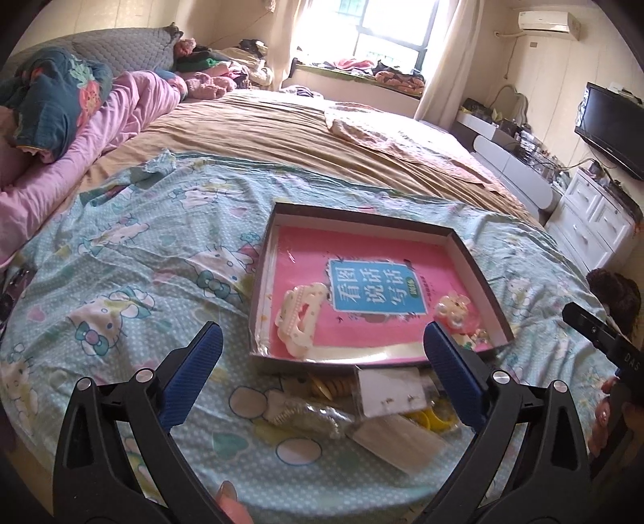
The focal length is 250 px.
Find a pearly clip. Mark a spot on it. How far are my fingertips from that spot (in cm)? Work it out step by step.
Where the fingertips would meet: pixel (320, 322), depth ~ 13.1 cm
Pearly clip: pixel (296, 321), depth ~ 21.9 cm
Forward = object depth - fingertip depth = 21.9 - 13.1 = 8.8 cm
Right of the fingertips ~ -2.2 cm
Down from the fingertips ~ 2.3 cm
Total distance = sqrt(forward**2 + right**2 + down**2) = sqrt(8.8**2 + (-2.2)**2 + 2.3**2) = 9.4 cm
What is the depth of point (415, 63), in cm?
235.8
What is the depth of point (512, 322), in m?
0.30
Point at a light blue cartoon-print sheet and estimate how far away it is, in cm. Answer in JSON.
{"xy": [155, 253], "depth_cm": 27.7}
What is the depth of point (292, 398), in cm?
18.6
